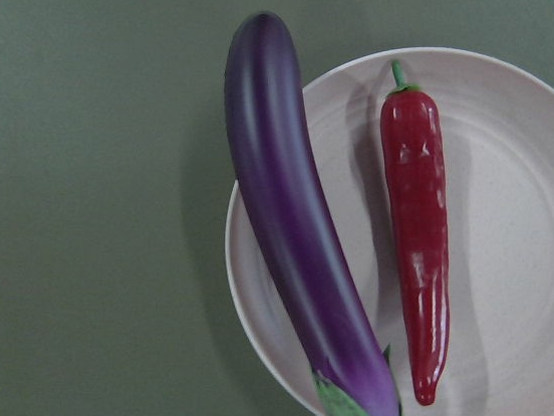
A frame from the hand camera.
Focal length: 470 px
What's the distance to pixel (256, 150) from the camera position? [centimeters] Around 22.1 centimeters.
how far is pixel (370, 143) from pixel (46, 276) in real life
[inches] About 8.5 inches apart.
